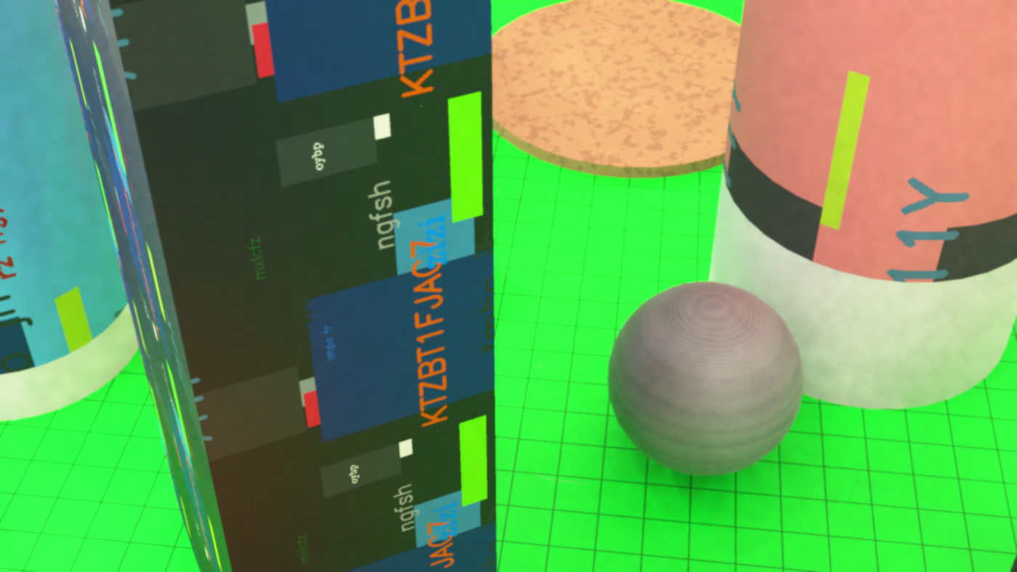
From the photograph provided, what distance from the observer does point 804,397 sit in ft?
1.08

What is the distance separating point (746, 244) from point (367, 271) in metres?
0.17

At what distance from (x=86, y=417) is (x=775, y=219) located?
16.6cm

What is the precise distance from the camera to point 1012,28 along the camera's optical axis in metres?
0.26

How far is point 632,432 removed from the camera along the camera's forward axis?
298 millimetres

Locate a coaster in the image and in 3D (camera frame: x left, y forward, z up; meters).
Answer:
(617, 86), at (-0.033, 0.424, 0.061)

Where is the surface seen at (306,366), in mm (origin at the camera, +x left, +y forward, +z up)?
(25, 172, -10)

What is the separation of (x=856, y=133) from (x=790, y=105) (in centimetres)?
1.6

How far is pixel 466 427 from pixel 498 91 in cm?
24.4

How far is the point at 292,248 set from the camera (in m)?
0.16

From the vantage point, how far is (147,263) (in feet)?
0.59

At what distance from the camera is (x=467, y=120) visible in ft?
0.52

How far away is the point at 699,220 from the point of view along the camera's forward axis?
15.00 inches

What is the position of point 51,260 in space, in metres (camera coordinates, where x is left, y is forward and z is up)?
(0.100, 0.303, 0.006)

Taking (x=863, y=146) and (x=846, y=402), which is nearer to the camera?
(x=863, y=146)

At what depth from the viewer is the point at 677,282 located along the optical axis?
1.186ft

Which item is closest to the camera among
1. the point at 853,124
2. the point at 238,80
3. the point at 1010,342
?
the point at 238,80

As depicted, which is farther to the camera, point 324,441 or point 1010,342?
point 1010,342
